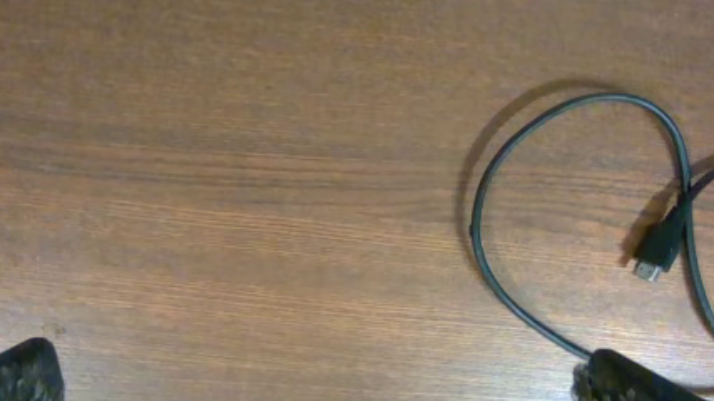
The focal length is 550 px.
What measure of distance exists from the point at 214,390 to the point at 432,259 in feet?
0.521

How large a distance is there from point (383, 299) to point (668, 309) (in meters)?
0.188

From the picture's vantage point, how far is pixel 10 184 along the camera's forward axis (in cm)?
32.8

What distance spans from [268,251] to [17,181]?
16.3cm

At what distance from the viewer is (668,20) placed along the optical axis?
1.217 feet

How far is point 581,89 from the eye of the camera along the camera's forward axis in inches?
14.34

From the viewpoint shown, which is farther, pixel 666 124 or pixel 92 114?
pixel 666 124

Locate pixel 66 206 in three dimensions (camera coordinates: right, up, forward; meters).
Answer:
(-0.182, -0.004, 0.331)

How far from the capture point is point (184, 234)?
33.8 centimetres

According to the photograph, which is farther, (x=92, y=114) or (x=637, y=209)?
(x=637, y=209)

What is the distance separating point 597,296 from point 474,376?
0.317 ft

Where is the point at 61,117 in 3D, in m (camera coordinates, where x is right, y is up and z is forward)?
(-0.187, 0.052, 0.332)

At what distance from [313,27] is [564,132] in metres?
0.179

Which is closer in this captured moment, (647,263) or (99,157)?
(99,157)

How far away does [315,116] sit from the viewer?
1.138 feet

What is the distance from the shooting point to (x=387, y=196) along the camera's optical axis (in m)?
0.350

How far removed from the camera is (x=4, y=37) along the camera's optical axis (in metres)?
0.329

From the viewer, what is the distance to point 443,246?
353 mm

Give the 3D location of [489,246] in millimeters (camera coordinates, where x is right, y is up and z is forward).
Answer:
(85, -29, 356)

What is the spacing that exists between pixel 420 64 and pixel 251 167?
129 mm

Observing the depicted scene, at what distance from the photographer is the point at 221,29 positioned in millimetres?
342
